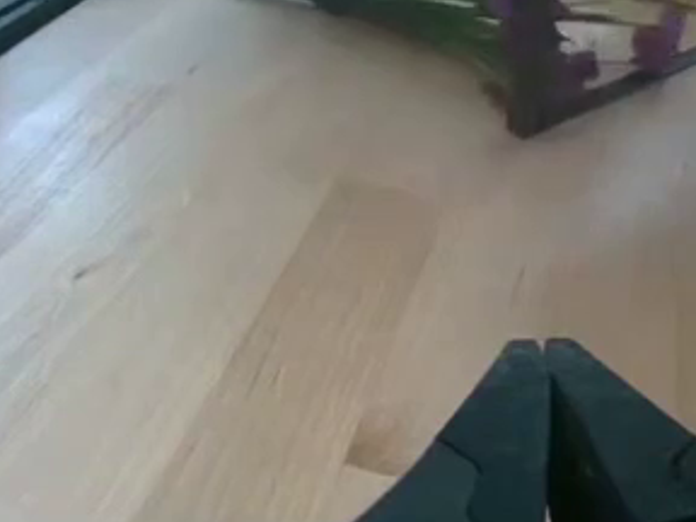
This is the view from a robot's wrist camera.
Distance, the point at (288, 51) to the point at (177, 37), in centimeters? Approx. 5.8 centimeters.
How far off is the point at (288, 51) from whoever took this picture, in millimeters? Approx. 411 millimeters.
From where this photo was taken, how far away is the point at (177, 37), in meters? Approx. 0.422 meters.
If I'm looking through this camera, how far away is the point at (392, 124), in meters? Approx. 0.362 meters.
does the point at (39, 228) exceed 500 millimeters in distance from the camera Nope.
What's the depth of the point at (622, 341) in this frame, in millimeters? Approx. 264 millimeters.
